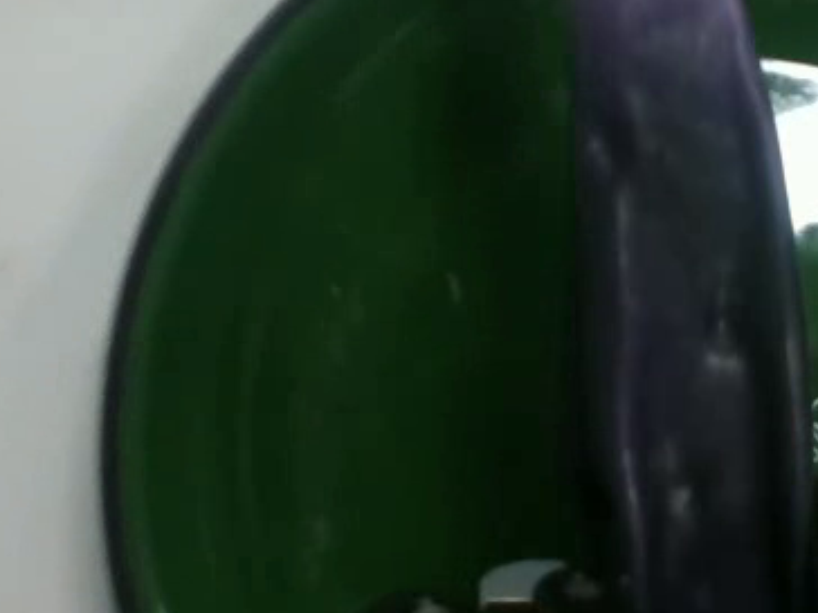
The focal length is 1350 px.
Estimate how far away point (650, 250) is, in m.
0.162
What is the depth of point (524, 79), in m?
0.268
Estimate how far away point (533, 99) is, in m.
0.269
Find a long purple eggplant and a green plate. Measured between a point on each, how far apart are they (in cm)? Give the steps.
Long purple eggplant: pixel (675, 263), depth ~ 16.1 cm
Green plate: pixel (313, 441), depth ~ 25.4 cm
Gap in the image plane ~ 6.2 cm
Depth gap = 25.4 - 16.1 = 9.3 cm
Straight-line distance = sqrt(gap in the image plane**2 + depth gap**2) = sqrt(6.2**2 + 9.3**2) = 11.2 cm
